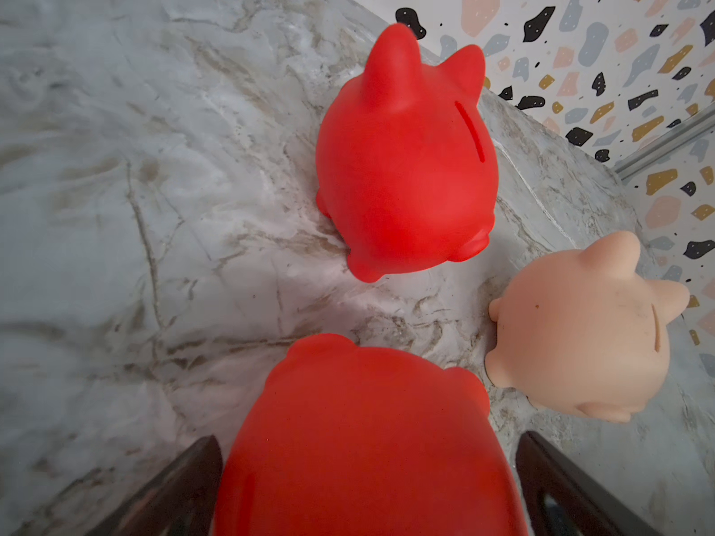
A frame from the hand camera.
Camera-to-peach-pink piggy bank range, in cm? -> 18.7 cm
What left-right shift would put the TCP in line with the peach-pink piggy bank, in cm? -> 13.1 cm to the right
